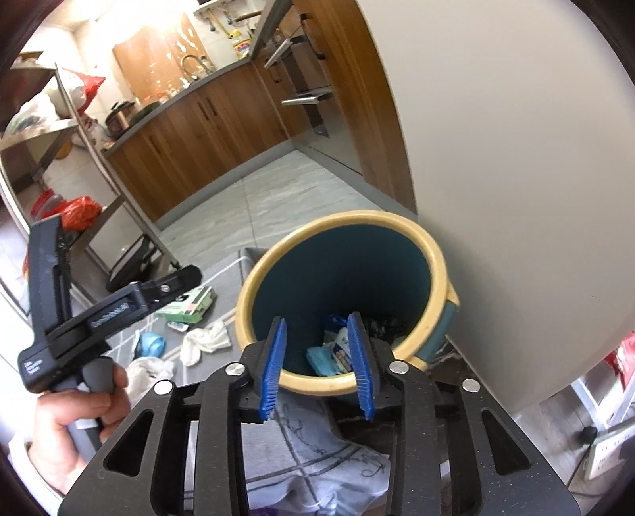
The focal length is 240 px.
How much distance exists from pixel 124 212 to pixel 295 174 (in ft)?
3.789

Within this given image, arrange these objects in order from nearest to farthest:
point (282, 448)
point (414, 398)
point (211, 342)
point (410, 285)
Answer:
point (414, 398) → point (282, 448) → point (211, 342) → point (410, 285)

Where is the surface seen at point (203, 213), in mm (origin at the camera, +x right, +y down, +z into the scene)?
(-740, -315, 1428)

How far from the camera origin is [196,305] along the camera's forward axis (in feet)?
1.169

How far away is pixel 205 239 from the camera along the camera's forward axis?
114.1 cm

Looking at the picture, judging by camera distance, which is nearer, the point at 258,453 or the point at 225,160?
the point at 258,453

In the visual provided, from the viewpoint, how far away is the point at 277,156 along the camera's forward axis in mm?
1607

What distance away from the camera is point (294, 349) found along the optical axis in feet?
1.235

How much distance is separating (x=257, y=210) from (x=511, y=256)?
109.4cm

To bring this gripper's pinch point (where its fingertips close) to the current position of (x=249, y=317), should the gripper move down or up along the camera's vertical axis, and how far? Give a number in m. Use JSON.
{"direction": "down", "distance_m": 0.033}

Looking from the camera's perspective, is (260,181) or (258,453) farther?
(260,181)

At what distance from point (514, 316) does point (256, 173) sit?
1.656 m

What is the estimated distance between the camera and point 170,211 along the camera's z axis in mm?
1548

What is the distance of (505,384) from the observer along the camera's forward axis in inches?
10.13

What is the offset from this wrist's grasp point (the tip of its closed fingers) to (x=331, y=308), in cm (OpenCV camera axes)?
(2.3, 4.8, 32.0)

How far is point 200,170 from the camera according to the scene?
147.5cm

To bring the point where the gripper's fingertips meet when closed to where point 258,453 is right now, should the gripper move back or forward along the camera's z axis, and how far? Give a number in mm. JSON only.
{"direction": "forward", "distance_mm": 60}

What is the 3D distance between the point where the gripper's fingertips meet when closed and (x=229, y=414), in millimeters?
78

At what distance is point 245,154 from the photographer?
152.8cm

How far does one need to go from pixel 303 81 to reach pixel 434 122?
731 millimetres

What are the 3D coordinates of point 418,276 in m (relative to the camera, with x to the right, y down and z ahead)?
(0.134, 0.018, 0.310)

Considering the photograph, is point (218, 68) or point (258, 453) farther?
point (218, 68)

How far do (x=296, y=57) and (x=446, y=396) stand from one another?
910mm

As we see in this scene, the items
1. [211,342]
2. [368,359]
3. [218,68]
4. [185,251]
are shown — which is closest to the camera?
[368,359]

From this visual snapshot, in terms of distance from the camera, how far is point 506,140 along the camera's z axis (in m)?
0.124

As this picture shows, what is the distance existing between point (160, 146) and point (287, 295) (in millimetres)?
1588

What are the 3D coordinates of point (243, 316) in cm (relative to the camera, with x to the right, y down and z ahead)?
(-9.3, 6.7, 28.9)
